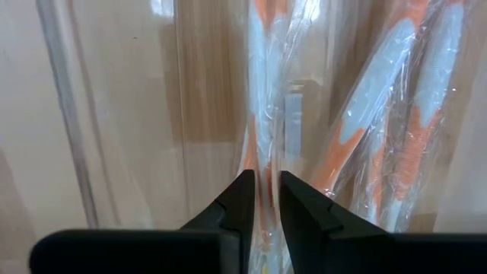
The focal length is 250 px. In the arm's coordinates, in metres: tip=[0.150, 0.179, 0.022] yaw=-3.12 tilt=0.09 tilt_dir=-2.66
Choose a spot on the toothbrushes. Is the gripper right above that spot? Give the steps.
Toothbrushes: pixel (262, 114)
Going straight down, the gripper lands at: (259, 155)
Offset right in the picture ≈ 0.001 m
Offset up in the picture ≈ 0.022 m
Picture right, in the arm's axes = (cos(yaw), sin(yaw)) = (cos(-3.12), sin(-3.12)) = (-1.000, -0.022)
Picture up, in the arm's axes = (-sin(yaw), cos(yaw)) = (0.022, -1.000)
Move = offset right × picture right + offset up × picture up = 0.001 × (-1.000, -0.022) + 0.022 × (0.022, -1.000) = (-0.001, -0.022) m
New position = tip + move = (0.150, 0.179) + (-0.001, -0.022) = (0.149, 0.157) m
Length of the move = √((-0.001)² + (-0.022)²) = 0.022 m
Lined up (within 0.02 m)? 0.022 ≥ 0.02, so no
